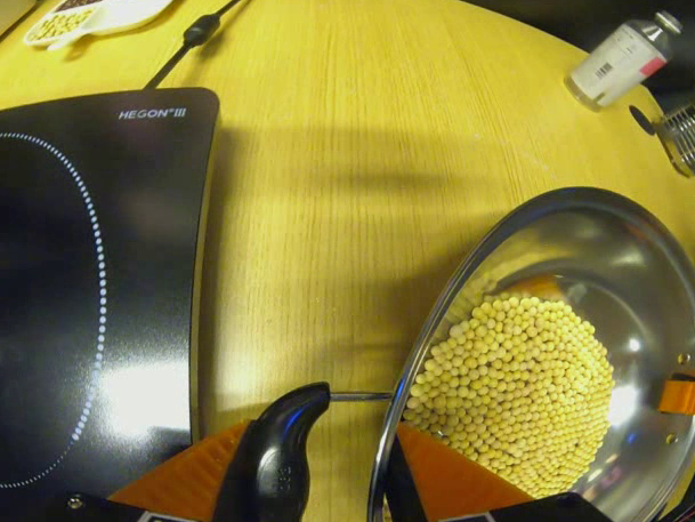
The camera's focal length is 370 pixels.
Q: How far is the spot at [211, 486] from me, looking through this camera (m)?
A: 0.085 metres
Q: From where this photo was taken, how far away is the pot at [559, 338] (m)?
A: 0.202 metres
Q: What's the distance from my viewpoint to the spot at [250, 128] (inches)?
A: 8.1 inches
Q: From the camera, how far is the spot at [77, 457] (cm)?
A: 9.3 centimetres
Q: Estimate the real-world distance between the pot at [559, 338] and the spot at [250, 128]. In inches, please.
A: 9.7 inches
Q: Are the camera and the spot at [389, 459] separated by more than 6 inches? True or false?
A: false
